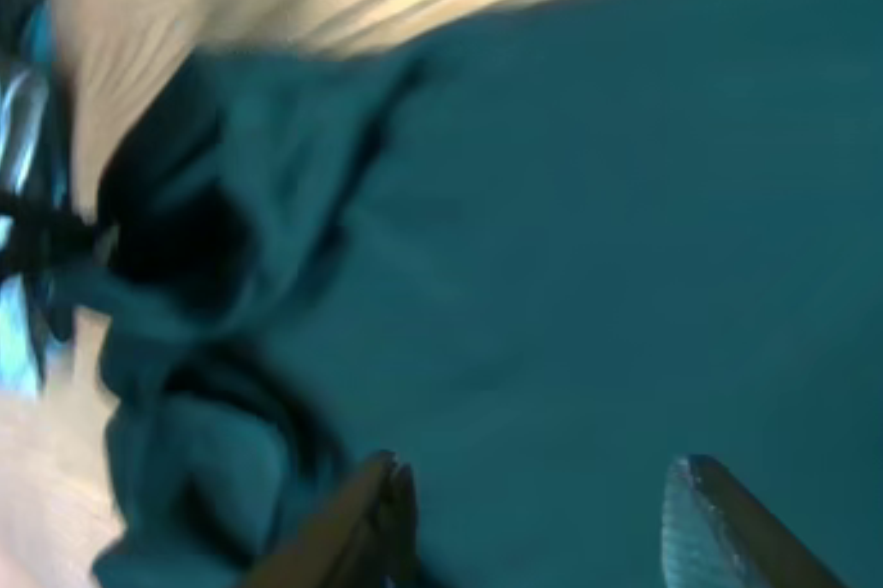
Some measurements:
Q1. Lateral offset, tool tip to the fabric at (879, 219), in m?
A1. Right: 0.076 m.

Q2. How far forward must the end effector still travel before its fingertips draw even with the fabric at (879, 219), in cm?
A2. 9.6 cm.

